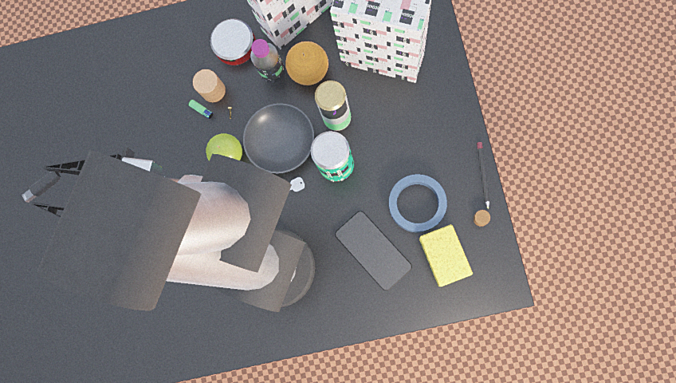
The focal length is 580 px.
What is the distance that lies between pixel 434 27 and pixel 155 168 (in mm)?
626

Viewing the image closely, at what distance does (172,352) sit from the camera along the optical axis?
3.481ft

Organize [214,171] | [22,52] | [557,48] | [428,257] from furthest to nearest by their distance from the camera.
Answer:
[557,48], [22,52], [428,257], [214,171]

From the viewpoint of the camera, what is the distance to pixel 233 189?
2.230ft

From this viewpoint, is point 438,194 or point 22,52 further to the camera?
point 22,52

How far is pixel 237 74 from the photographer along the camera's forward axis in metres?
1.141

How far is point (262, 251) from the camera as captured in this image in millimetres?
714

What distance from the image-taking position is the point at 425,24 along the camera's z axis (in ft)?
3.029

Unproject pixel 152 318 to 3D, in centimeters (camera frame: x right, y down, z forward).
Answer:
(-34.5, 23.7, 107.5)

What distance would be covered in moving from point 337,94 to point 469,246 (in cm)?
36.3

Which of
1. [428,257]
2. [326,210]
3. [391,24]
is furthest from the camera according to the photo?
[326,210]

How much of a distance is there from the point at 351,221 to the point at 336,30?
1.113 feet

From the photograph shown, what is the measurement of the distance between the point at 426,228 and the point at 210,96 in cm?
47.8

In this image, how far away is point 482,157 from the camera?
1.059 m

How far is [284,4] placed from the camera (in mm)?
1018

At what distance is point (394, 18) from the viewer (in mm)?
896

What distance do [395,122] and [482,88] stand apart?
809 mm

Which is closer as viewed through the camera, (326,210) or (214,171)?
(214,171)

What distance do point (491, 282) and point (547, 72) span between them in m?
1.002

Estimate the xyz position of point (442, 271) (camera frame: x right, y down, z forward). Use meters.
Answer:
(0.182, 0.139, 1.001)

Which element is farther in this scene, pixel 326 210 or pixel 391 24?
pixel 326 210

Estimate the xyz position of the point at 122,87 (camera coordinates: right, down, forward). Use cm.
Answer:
(-43.3, -20.9, 115.9)

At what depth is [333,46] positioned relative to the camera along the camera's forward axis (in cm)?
113.2
